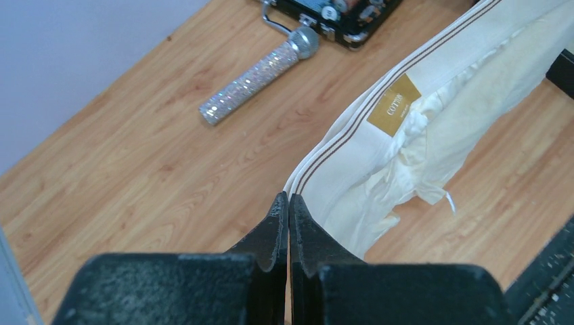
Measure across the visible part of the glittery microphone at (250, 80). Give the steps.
Real span ≈ 23.0 cm
Edges: (202, 115), (316, 33)
Span in the image = √((316 - 202)² + (115 - 33)²) = 140 px
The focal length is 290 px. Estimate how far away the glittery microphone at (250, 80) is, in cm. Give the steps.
Depth = focal length × real span / span in the image = 290 × 23.0 / 140 = 47.6 cm
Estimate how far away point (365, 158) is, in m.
0.171
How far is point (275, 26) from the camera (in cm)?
54.6
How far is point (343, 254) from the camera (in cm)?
7.7
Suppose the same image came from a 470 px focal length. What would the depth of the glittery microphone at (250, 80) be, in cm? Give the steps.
Depth = focal length × real span / span in the image = 470 × 23.0 / 140 = 77.2 cm
